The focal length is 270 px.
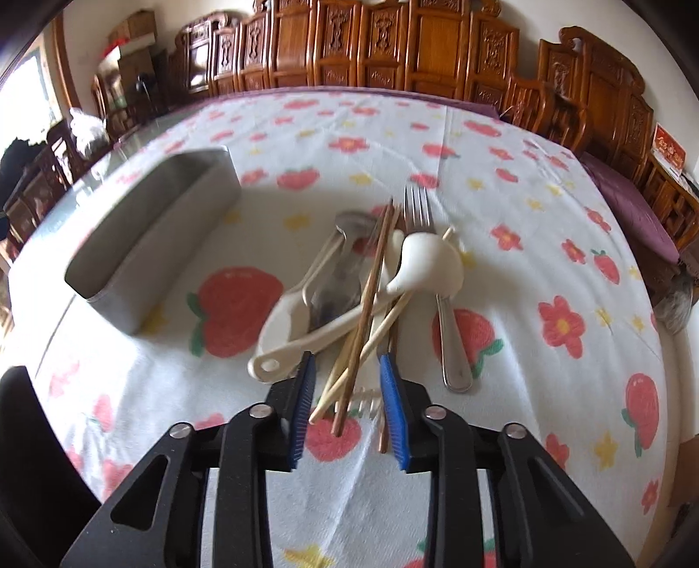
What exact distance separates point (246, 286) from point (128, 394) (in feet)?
0.441

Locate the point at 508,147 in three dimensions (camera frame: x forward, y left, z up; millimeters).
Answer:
(354, -278, 254)

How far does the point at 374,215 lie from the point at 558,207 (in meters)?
0.256

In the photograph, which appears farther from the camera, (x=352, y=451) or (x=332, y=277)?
(x=332, y=277)

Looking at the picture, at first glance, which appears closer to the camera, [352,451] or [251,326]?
[352,451]

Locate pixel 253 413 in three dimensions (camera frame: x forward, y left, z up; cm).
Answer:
(7.4, 2.9, -3.6)

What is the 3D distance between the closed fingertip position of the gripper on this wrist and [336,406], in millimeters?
31

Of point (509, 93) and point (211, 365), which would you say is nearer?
point (211, 365)

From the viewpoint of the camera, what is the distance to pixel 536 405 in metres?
0.137

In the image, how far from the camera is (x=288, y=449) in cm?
6.6

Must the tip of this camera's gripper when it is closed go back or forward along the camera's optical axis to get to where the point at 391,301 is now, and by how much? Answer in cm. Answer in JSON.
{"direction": "forward", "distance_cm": 4.4}

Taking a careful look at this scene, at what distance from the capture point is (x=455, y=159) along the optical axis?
12.19 inches

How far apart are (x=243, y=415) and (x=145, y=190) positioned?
317 millimetres

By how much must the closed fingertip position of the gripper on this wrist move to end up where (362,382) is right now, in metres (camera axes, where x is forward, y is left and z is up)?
(0.023, -0.007, -0.015)

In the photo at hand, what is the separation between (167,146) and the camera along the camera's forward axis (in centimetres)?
42.7

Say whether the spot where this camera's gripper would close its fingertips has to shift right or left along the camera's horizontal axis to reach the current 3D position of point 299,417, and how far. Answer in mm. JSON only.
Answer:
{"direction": "left", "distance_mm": 17}

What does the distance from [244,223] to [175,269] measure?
80mm

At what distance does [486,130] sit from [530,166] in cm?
13.4

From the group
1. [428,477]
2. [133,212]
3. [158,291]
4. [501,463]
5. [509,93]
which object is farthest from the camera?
[509,93]

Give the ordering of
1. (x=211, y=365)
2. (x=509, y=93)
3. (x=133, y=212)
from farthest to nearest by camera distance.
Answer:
1. (x=509, y=93)
2. (x=133, y=212)
3. (x=211, y=365)

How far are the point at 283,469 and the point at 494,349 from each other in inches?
6.13

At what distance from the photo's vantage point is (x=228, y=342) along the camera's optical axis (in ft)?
0.566

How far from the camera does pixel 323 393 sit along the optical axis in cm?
15.0

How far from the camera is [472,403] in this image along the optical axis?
144mm

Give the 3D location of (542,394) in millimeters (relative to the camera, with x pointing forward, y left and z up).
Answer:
(140, -134, -69)

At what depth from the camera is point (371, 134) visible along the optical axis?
353 mm

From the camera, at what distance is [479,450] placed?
0.064 m
